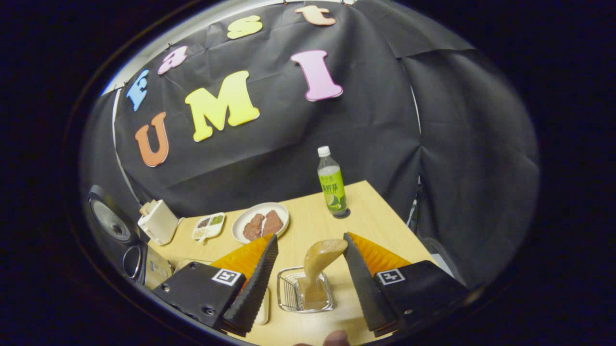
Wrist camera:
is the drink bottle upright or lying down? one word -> Upright
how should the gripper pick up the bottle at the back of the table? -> Grip it around the middle with light pressure and keep it vertical so it doesn't tip or get crushed.
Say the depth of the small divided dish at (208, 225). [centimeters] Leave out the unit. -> 49.9
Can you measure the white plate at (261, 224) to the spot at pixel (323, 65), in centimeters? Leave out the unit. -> 78.3
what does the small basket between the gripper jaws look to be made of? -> Metal wire
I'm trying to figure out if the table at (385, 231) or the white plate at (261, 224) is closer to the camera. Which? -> table
